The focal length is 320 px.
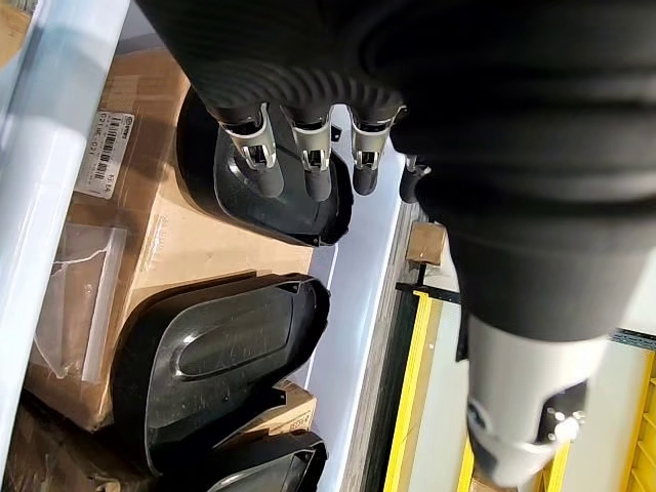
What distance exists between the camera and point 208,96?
93mm

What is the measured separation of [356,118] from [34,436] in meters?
0.298

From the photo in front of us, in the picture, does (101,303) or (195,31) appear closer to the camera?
(195,31)

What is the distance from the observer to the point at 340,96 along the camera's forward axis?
8.5 cm

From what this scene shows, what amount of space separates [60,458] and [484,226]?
0.950 ft

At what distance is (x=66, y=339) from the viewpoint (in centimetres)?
23.0

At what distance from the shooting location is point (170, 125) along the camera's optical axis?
221mm

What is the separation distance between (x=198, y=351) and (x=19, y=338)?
0.553 feet

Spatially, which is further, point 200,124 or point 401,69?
point 200,124

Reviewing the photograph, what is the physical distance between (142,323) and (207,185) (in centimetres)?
10.3

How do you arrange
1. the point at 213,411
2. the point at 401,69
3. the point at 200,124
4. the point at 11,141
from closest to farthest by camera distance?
1. the point at 401,69
2. the point at 11,141
3. the point at 200,124
4. the point at 213,411

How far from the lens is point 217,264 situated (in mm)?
281

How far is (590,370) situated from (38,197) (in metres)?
0.163

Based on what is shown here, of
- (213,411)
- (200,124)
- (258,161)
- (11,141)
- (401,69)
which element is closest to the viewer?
(401,69)

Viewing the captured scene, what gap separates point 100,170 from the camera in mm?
231

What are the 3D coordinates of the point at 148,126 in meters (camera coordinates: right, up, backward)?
(-0.131, 0.096, -0.225)

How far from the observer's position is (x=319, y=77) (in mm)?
75

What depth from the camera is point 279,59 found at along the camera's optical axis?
0.070m

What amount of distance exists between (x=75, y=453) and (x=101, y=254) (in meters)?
0.133

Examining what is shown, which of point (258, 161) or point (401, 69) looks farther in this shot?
point (258, 161)

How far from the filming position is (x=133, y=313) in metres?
0.226

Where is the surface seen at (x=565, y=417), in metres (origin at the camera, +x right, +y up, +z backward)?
(0.046, -0.031, -0.064)

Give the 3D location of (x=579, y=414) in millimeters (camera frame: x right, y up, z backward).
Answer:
(50, -31, -65)
